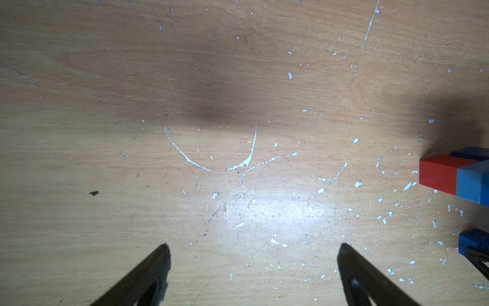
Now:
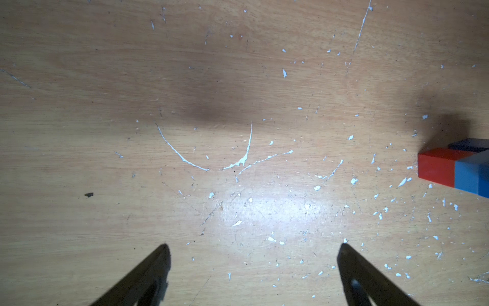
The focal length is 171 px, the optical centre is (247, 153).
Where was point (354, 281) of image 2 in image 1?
on the gripper
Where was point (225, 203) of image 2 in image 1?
[228, 204]
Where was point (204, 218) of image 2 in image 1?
[207, 218]
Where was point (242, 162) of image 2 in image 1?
[246, 163]
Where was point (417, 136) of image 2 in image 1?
[422, 140]
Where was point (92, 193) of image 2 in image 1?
[97, 192]
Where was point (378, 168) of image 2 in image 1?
[383, 172]
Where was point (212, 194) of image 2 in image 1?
[215, 195]
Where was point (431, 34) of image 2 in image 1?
[438, 38]
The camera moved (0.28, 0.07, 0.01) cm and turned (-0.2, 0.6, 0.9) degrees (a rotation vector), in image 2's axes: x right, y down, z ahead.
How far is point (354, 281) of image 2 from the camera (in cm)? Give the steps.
Same point in image 1: it moves with the camera, so can't triangulate
Estimated depth ≈ 7.8 cm
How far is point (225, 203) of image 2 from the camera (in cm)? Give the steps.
Same point in image 1: (228, 204)
Lens distortion: small
With the camera's turn undone = (228, 204) rotated by (0.2, -0.6, -0.9) degrees = (227, 204)
Parallax in x = 227 − 225 = 2 px, too small to triangulate
Estimated depth ≈ 20.3 cm
